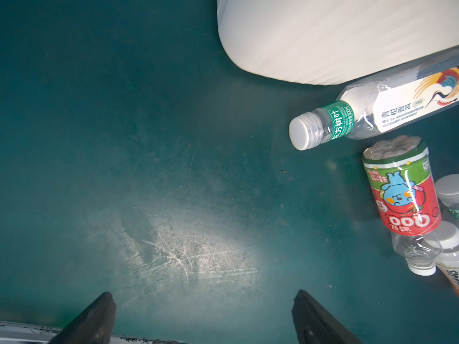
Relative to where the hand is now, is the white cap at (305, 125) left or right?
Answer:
Right
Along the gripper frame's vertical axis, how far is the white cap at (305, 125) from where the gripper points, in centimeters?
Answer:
Up: 4.1 centimetres
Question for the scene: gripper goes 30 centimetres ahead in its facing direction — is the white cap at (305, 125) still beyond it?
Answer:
No
